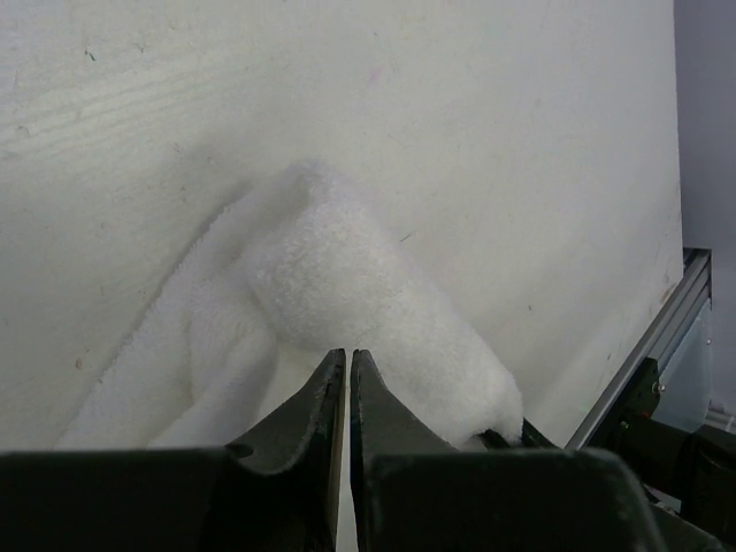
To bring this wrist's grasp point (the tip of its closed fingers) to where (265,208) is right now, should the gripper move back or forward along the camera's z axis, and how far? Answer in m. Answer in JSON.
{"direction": "forward", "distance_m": 0.027}

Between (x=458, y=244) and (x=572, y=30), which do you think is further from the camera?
(x=572, y=30)

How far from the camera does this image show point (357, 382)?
0.361ft

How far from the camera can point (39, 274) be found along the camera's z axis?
145 millimetres

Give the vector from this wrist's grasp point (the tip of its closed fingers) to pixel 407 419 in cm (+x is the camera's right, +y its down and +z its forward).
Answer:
(1.4, 0.3, -6.0)

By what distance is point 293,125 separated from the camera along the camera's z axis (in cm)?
19.4

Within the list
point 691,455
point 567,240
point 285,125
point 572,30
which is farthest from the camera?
point 691,455

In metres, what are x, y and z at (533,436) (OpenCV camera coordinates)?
(0.084, 0.083, 0.237)

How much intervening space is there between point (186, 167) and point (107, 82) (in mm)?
36

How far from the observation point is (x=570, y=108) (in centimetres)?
33.2

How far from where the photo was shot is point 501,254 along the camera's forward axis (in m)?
0.305

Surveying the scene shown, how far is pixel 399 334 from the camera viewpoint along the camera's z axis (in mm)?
181

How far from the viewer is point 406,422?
8.6 centimetres

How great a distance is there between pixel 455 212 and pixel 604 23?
0.218 metres

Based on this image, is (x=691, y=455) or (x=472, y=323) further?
(x=691, y=455)

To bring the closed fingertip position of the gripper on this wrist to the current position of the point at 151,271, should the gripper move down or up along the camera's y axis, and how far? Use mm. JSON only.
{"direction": "up", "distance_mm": 27}

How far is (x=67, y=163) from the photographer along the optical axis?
0.145 m

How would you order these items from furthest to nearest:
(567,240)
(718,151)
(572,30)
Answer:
(718,151), (567,240), (572,30)

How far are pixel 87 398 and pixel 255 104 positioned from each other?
12.9 centimetres

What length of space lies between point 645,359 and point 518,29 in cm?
39.0

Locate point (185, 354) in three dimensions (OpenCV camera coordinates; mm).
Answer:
(-75, 30, 177)

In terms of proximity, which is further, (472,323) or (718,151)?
(718,151)

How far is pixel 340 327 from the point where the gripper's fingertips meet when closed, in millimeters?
23

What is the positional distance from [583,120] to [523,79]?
8.5cm

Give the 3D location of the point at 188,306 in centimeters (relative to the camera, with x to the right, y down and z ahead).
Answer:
(-7.3, 1.0, 17.4)

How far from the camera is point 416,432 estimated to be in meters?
0.080
